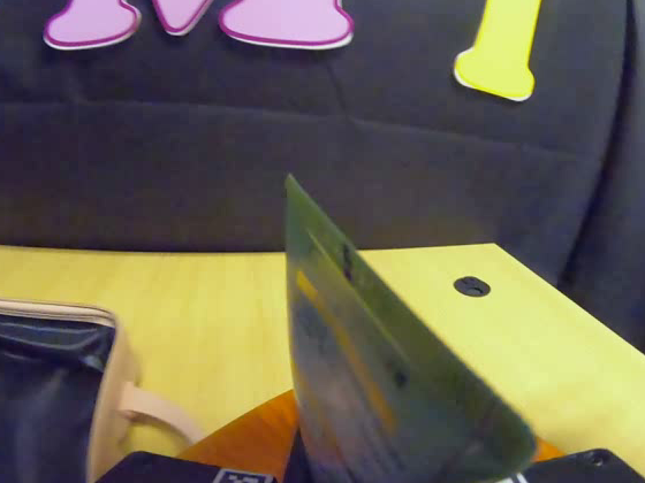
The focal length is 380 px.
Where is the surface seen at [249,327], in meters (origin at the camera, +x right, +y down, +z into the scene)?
(-0.084, 0.110, 0.400)

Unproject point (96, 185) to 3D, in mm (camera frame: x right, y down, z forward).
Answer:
(-298, -74, 411)

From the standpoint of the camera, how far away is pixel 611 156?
552 millimetres

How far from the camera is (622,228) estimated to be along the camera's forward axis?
55.7 cm

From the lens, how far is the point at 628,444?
0.20 m

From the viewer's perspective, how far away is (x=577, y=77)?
0.45 metres

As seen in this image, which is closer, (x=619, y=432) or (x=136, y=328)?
(x=619, y=432)

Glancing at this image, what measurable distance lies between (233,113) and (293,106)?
0.234 feet

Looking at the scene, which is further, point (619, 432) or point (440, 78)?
point (440, 78)

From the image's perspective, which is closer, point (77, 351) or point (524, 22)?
point (77, 351)

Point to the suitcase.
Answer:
[5, 391]

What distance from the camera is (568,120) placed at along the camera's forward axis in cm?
48.7

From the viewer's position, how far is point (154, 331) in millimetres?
371

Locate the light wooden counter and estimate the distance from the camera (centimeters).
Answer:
[212, 322], 40.1 centimeters

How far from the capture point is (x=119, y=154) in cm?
39.2

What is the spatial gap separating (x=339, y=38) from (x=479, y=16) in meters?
0.20

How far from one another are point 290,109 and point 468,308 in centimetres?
36.0

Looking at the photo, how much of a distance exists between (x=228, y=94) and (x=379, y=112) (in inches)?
7.39

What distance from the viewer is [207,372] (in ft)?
1.08

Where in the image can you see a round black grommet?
(472,286)
